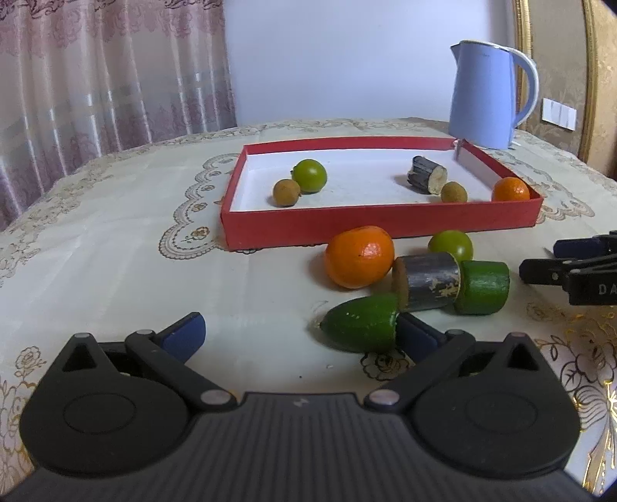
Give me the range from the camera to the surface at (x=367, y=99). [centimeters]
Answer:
Roughly 107.1 cm from the viewpoint.
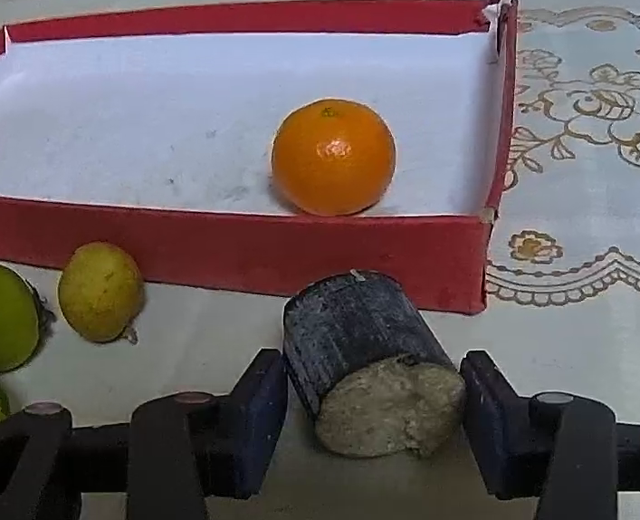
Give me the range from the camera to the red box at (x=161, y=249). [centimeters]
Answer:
Roughly 21.1 cm from the viewpoint.
